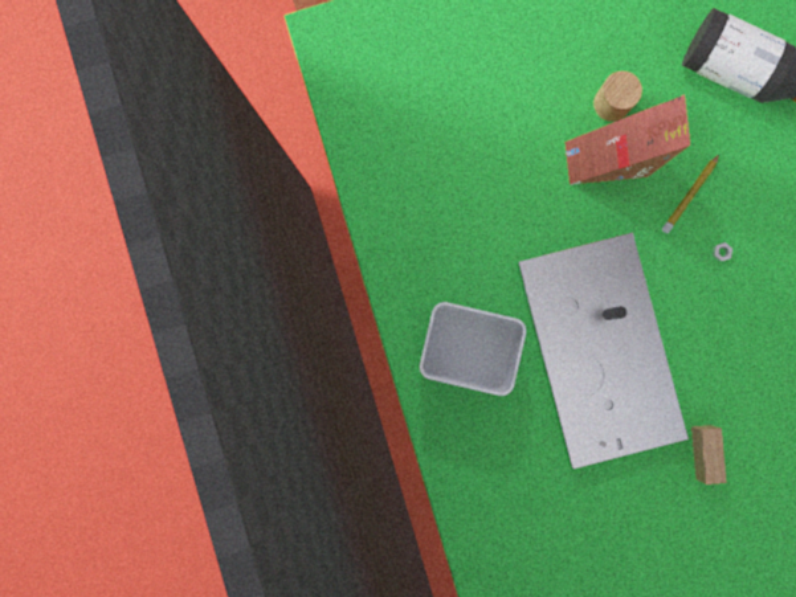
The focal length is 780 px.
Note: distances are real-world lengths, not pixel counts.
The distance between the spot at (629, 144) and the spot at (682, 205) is 102 mm.
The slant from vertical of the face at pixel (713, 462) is 90 deg.
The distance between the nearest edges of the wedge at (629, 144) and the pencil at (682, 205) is 40 mm.
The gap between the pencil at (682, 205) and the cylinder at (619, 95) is 94 mm.
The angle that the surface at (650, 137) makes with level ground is 57 deg.
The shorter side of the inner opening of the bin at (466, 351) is 66 mm.
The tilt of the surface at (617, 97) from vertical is 90 deg.
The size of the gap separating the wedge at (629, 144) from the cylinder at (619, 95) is 16 mm.
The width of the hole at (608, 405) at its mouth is 11 mm.
